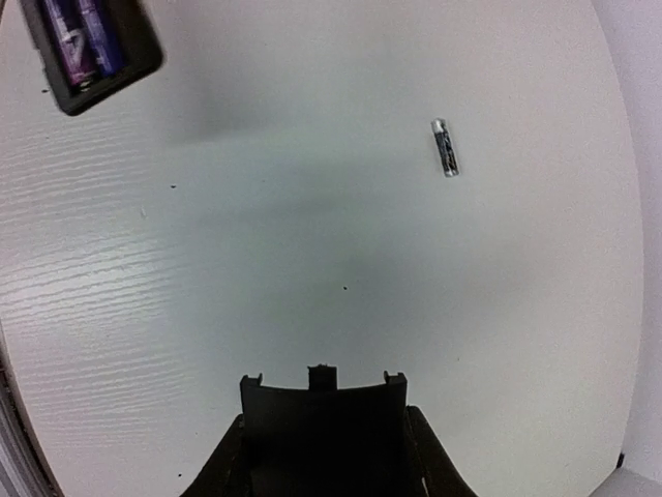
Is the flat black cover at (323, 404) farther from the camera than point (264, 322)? no
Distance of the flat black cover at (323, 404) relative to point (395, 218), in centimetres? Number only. 17.7
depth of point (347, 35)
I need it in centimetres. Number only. 22.1
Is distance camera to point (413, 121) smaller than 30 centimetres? yes
